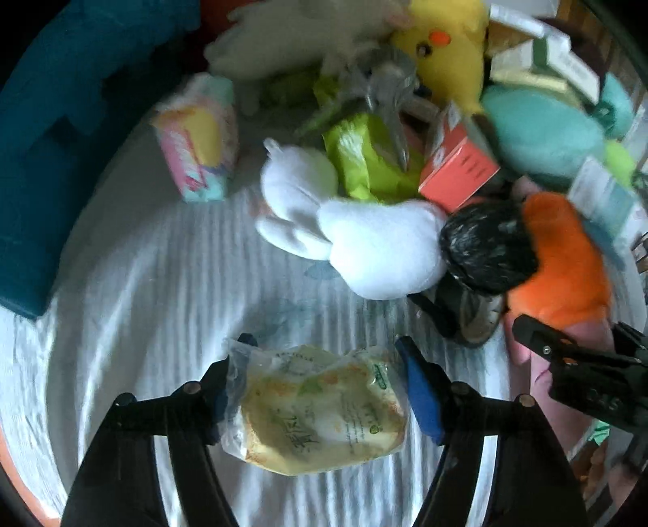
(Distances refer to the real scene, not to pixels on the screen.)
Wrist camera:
Pixel (269, 85) lies at a distance from pixel (203, 118) of about 0.16 m.
As the crow flies, pixel (428, 303) to pixel (348, 61) is 0.22 m.
The distance between the camera and pixel (269, 85) comes out to 0.23 m.
Pixel (241, 132) appears at a camera distance of 0.22 m.
In camera coordinates, pixel (315, 429) has a depth of 0.08 m.
Of pixel (150, 373) and pixel (348, 61), the more remote from the camera is pixel (348, 61).
The depth of pixel (428, 303) is 0.13 m.
Pixel (203, 118) has a depth from the camera of 0.13 m.
